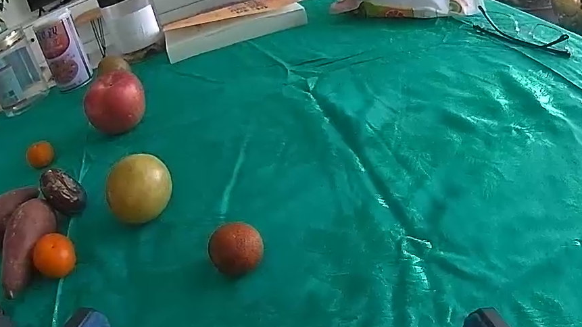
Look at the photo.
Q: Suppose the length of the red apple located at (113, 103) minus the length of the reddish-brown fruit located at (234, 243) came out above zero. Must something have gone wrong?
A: no
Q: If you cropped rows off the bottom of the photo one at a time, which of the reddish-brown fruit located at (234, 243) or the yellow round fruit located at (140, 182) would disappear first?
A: the reddish-brown fruit
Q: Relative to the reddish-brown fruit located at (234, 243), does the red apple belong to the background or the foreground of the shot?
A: the background
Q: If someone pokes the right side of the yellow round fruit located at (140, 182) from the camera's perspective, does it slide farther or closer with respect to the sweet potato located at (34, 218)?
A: closer
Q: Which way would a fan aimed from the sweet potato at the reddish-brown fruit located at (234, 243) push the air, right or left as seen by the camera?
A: right
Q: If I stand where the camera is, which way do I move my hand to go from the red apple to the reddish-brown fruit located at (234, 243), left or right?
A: right
